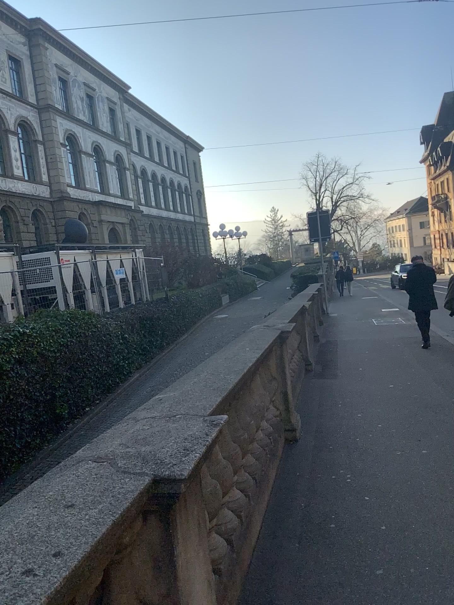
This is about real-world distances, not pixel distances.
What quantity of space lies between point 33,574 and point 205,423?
910 millimetres

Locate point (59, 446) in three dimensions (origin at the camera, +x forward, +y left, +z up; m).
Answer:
(1.68, 0.56, -0.51)

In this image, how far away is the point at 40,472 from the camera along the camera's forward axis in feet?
4.54

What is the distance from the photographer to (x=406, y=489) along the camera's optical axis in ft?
11.3

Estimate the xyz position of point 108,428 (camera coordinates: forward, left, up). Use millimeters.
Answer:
(1809, 422, -476)

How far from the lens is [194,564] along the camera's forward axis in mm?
1657

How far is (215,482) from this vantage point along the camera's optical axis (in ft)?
6.66

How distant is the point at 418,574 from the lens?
2.53 meters

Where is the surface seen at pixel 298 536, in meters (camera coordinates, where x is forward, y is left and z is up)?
(2.93, -0.42, -1.41)

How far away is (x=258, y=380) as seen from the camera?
3822 mm

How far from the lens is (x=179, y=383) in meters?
2.32

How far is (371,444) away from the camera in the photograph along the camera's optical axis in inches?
170

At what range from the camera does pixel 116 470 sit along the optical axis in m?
1.35

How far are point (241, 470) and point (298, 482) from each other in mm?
963

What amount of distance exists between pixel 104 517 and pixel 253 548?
1.97 m
